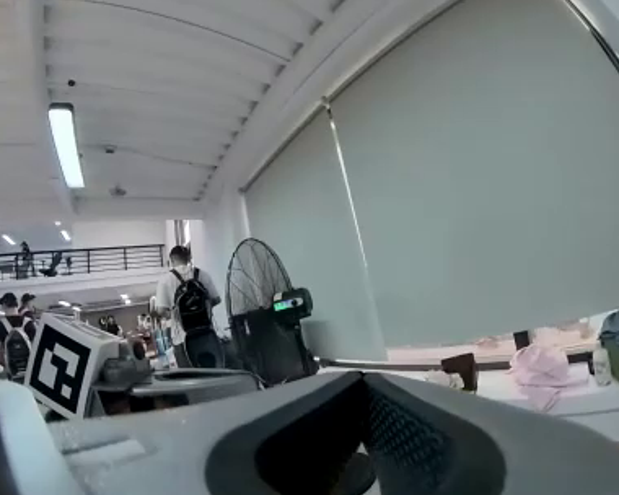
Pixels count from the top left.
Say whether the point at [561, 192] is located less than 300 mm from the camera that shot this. nope
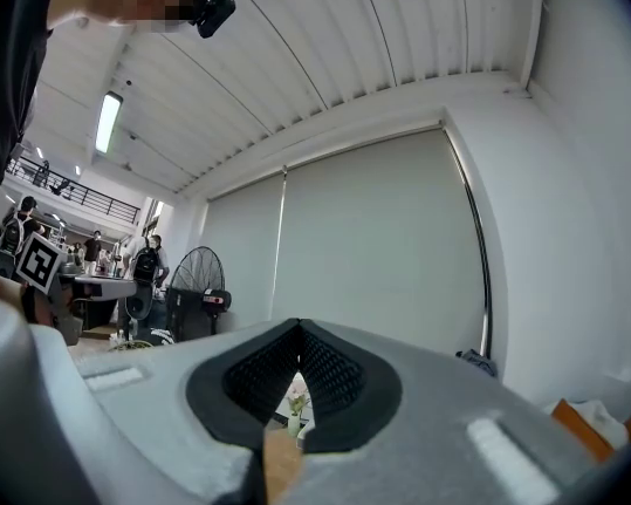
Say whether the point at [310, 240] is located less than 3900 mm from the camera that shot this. yep
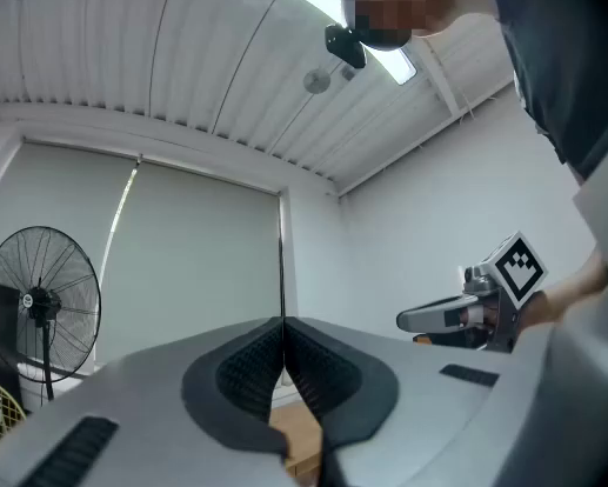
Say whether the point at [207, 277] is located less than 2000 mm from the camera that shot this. yep
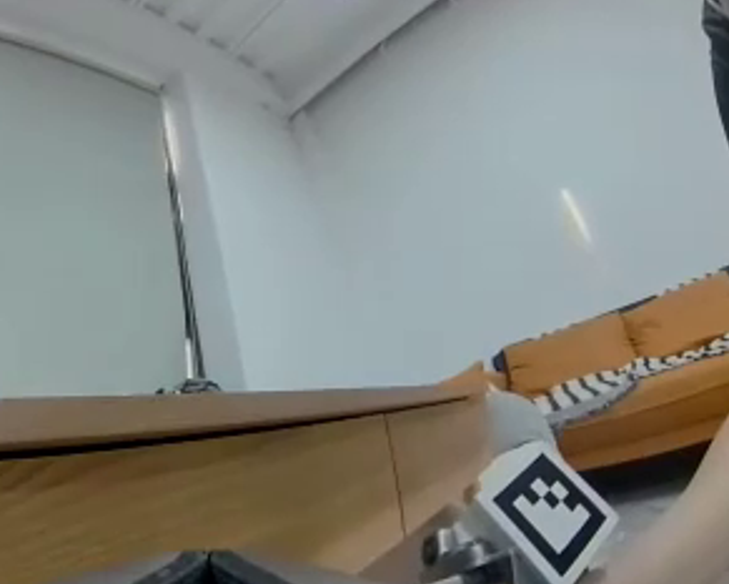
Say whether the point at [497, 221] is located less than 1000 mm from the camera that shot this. nope
